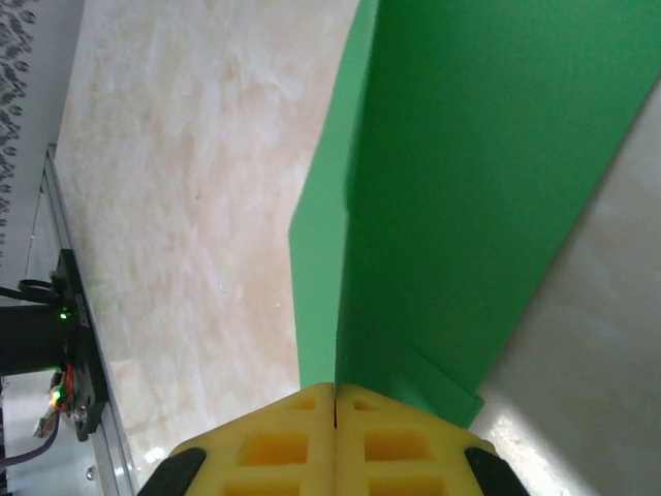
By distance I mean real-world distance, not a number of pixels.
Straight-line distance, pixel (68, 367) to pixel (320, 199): 0.35 meters.
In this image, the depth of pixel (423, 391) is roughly 0.11 meters.
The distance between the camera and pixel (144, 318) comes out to 0.28 meters.
